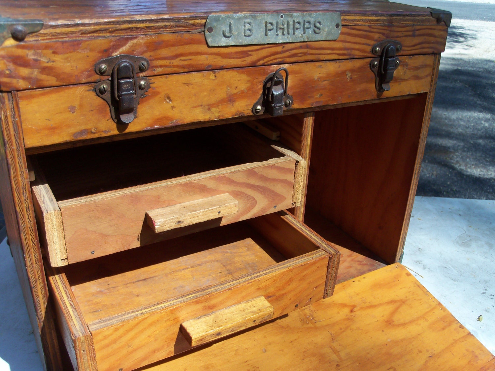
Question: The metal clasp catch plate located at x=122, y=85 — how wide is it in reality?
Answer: 4.7 centimeters

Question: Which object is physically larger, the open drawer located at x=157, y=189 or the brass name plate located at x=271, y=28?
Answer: the open drawer

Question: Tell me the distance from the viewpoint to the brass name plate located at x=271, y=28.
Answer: 69.2 centimeters

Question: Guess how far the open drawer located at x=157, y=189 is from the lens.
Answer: 69.4 centimeters

